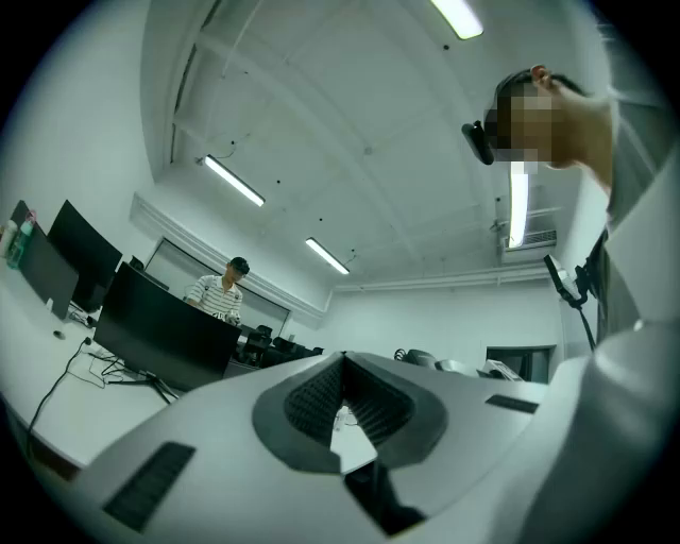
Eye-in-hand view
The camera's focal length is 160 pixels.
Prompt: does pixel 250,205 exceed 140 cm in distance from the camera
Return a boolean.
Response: true

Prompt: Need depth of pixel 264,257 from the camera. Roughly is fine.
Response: Pixel 264,257 sits about 362 cm away.

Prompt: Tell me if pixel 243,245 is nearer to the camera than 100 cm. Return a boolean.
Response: false

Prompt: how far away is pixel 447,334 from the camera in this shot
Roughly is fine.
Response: Somewhere near 246 cm.

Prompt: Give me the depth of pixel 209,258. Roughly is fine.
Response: Roughly 280 cm.

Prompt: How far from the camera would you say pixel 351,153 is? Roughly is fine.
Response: It's 185 cm away.

